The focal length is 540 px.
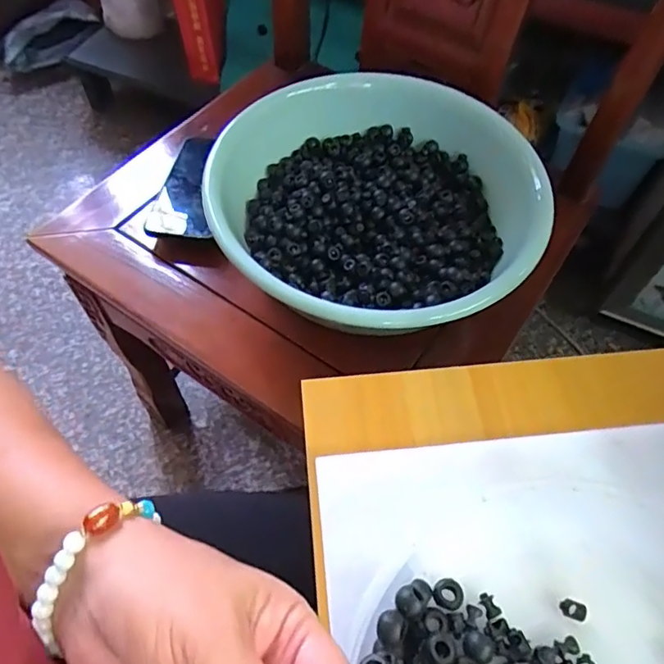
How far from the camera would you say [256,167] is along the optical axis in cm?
57.1

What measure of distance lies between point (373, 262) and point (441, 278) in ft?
0.208

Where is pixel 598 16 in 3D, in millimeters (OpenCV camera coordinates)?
(503, -596, 1027)

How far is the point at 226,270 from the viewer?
0.560 meters

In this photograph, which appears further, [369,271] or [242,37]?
[242,37]

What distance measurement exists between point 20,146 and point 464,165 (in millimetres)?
1296

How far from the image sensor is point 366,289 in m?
0.485

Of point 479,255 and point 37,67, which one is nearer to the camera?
point 479,255

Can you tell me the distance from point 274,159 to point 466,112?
215 mm

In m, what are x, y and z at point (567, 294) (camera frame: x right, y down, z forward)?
(0.580, -0.092, 1.337)

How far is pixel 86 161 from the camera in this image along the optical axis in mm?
1368

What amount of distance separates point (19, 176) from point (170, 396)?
0.805 m

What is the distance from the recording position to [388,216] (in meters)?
0.541

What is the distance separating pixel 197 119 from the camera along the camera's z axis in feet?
2.302

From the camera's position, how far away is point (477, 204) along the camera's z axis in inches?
23.04

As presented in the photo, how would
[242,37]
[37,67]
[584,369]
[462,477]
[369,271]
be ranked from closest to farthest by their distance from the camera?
[462,477] → [584,369] → [369,271] → [242,37] → [37,67]

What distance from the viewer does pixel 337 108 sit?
1.964 feet

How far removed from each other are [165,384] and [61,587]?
0.756m

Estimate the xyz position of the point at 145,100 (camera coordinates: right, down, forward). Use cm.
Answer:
(-48.3, -60.0, 140.7)

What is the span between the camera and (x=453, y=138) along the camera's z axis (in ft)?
2.018

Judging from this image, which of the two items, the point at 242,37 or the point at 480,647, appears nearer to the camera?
the point at 480,647

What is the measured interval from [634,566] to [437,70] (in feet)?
1.954

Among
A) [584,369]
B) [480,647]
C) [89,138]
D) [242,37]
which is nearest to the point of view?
[480,647]
